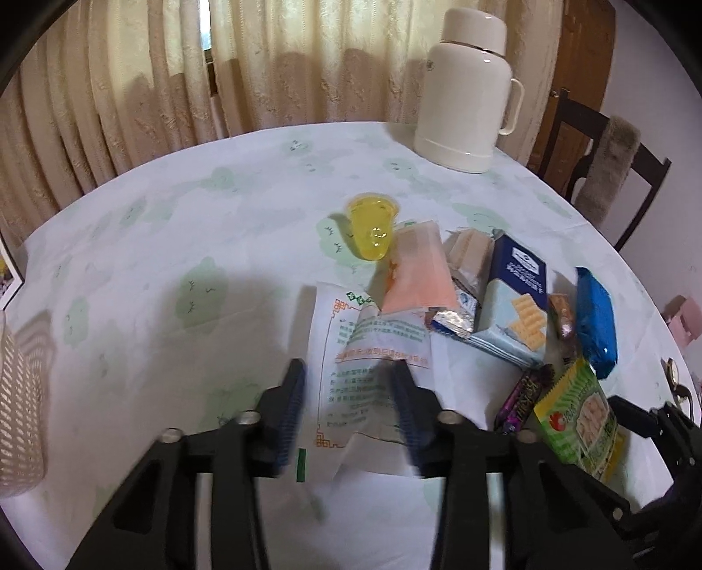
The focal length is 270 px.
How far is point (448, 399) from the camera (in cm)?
14.0
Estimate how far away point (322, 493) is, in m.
0.11
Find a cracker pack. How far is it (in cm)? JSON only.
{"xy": [513, 298], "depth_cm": 16.3}
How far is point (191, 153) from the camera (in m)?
0.30
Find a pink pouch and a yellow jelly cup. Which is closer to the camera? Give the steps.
Pink pouch: pixel (417, 276), depth: about 16.7 cm
Yellow jelly cup: pixel (373, 228), depth: about 19.9 cm
Compare the depths: 16.7 < 19.9
Closer: pink pouch
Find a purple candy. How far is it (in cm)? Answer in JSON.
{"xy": [524, 395], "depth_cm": 12.9}
